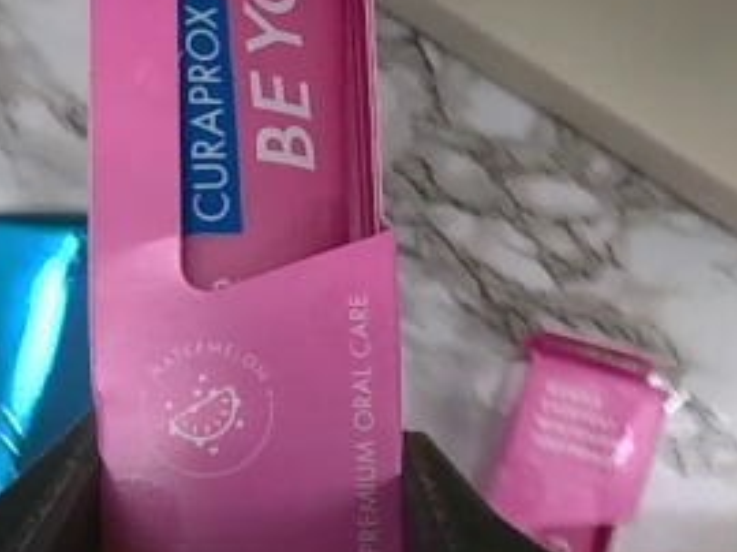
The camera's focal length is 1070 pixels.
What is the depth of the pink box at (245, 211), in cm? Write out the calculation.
Real span ≈ 3.5 cm
Endpoints: (91, 216), (380, 208)
Span in pixels = √((380 - 91)² + (216 - 208)²) = 289 px
Depth = focal length · real span / span in pixels = 1070 · 3.5 / 289 = 13.0 cm
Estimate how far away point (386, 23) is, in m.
0.304
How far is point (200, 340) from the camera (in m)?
0.122
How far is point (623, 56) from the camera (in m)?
0.279
